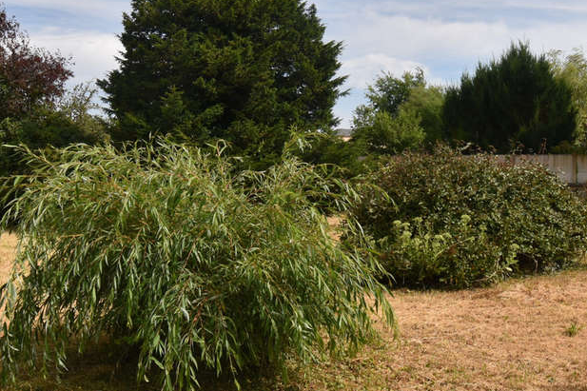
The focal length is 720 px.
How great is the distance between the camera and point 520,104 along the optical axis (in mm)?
16575

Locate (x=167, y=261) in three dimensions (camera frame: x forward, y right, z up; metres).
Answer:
(3.29, -0.57, -0.30)

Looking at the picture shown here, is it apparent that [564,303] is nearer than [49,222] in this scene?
No

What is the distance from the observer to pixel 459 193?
661cm

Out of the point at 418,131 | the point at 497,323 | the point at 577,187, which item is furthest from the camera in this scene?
the point at 418,131

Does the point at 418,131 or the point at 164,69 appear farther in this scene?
the point at 418,131

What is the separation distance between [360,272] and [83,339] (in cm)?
140

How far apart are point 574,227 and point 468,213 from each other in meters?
1.15

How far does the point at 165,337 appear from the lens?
3.46 m

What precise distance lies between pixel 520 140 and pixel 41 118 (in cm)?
1006

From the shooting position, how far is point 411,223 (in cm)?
650

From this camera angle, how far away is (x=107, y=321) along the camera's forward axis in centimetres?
351

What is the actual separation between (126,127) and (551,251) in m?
7.63

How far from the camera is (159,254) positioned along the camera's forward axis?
330cm

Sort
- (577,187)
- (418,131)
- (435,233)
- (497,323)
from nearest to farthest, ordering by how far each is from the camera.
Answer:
1. (497,323)
2. (435,233)
3. (577,187)
4. (418,131)

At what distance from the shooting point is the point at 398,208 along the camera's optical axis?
21.6ft

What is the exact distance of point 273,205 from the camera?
3549 mm

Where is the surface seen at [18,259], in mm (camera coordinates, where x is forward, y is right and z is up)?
(3285, -1252, -289)

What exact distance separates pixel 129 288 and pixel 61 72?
38.1ft

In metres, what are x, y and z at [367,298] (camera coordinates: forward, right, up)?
(6.01, 0.62, -0.85)

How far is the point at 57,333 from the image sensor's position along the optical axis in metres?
3.57

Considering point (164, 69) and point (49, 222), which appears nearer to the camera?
point (49, 222)

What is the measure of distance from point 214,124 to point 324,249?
901cm
